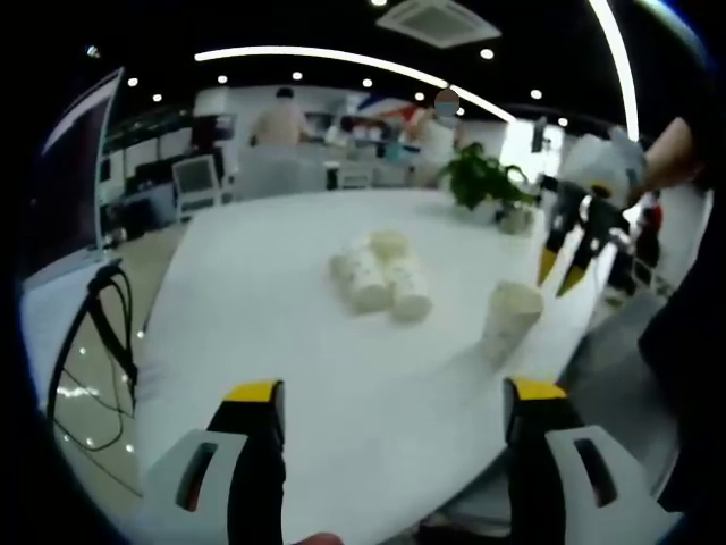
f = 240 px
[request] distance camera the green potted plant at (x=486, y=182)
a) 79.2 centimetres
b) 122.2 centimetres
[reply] a
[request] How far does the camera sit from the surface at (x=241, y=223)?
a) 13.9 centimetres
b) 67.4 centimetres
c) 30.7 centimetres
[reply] b
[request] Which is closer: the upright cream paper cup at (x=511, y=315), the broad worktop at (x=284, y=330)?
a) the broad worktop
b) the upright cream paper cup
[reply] b
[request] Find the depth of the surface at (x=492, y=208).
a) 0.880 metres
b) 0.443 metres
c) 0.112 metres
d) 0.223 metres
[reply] a
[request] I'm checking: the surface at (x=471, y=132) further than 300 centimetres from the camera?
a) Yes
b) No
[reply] a
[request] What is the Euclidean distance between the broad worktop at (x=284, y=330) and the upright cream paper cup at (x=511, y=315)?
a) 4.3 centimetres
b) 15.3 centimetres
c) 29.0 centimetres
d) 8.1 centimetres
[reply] c
